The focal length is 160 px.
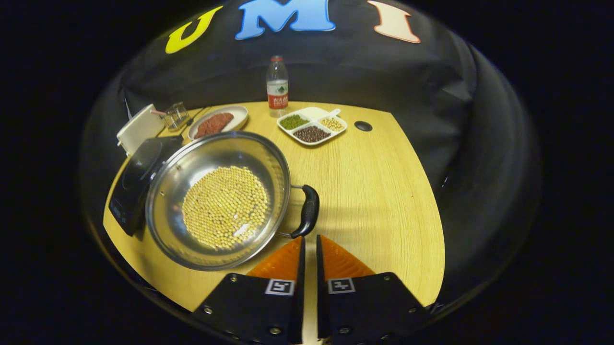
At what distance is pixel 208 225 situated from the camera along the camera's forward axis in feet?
0.68

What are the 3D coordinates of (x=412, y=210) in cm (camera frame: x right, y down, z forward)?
(20.4, 7.6, 24.4)

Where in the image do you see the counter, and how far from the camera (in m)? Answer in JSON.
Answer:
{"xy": [374, 191], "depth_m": 0.274}

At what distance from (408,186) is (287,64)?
554mm

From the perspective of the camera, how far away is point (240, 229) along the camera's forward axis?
211mm

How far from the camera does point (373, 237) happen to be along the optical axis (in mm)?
217

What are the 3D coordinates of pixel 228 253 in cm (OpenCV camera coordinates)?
(-11.7, 12.9, 17.9)

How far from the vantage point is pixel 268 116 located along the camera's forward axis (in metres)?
0.45

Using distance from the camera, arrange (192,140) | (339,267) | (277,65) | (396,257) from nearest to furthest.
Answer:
(339,267)
(396,257)
(277,65)
(192,140)

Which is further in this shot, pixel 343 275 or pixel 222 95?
pixel 222 95

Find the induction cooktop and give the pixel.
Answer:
(137, 184)

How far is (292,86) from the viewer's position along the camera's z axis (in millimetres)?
468

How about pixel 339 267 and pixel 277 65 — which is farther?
pixel 277 65

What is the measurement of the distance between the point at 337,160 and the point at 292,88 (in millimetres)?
375

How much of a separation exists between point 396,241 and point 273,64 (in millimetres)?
534

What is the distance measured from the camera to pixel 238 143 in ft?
0.89

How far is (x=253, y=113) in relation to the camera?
0.47 metres

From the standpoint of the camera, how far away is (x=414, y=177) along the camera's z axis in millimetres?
295

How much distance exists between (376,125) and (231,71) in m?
0.58
